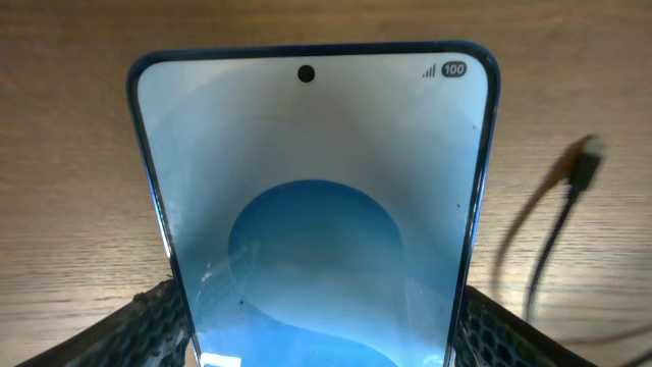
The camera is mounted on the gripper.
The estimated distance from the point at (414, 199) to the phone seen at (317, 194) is 22 millimeters.
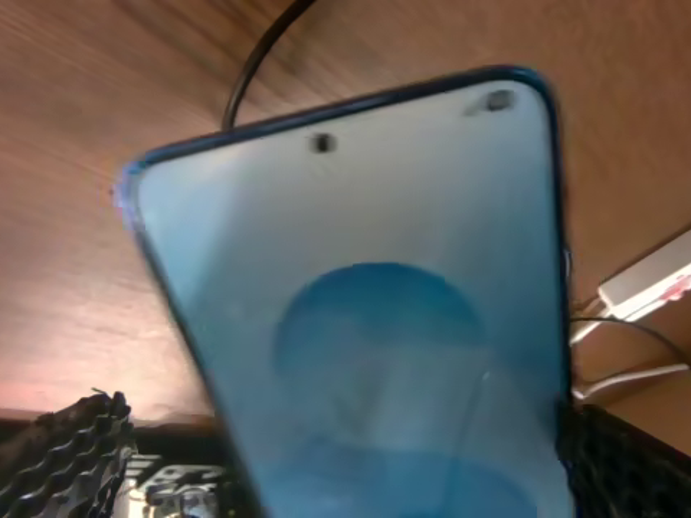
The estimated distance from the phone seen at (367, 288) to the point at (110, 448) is 61 millimeters.
